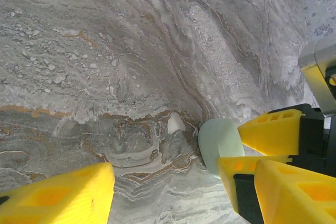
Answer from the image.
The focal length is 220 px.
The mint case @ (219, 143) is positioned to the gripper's right.
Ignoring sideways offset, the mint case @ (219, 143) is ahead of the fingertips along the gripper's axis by 3 in.
